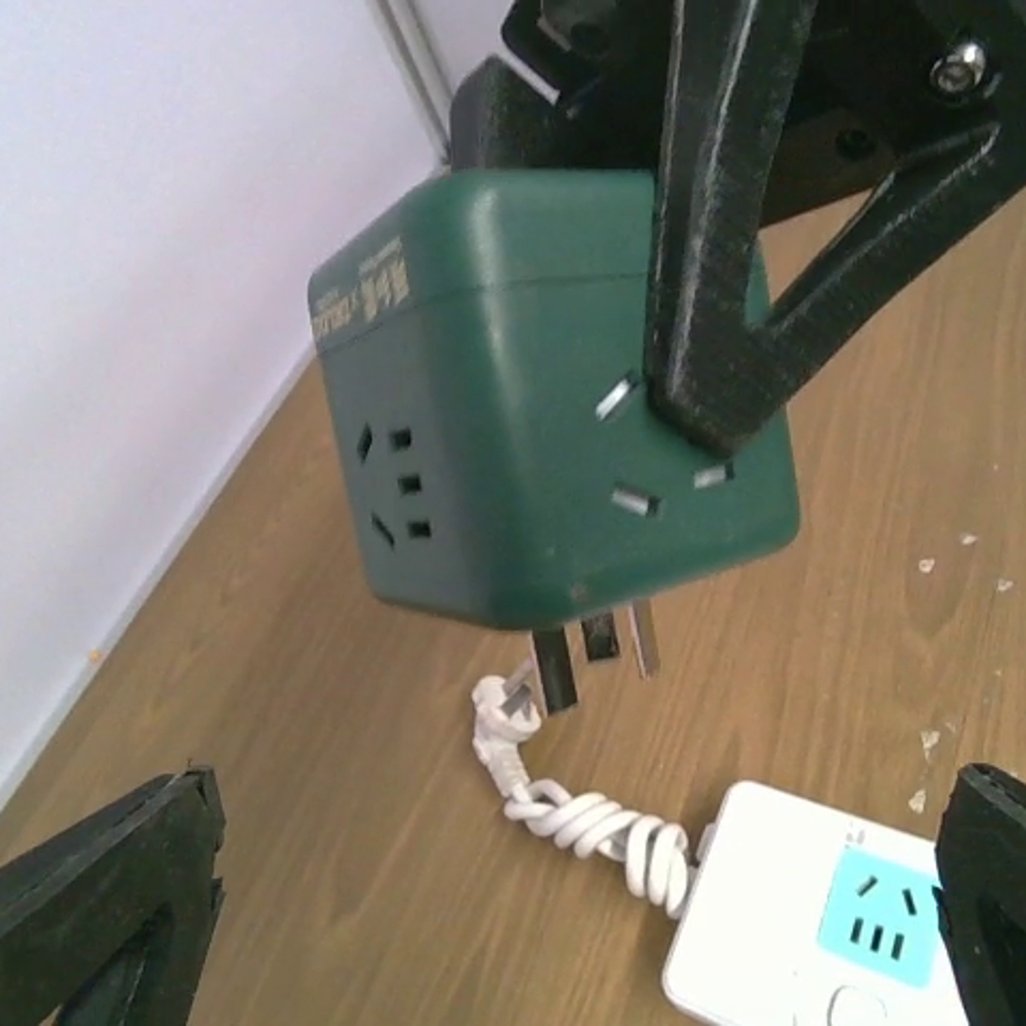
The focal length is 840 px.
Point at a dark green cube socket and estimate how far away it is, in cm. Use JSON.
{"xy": [524, 501], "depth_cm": 10.2}
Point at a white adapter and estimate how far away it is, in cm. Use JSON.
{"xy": [811, 913], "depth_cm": 27.4}
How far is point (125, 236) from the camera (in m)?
0.490
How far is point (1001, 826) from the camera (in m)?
0.082
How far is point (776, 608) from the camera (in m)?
0.379
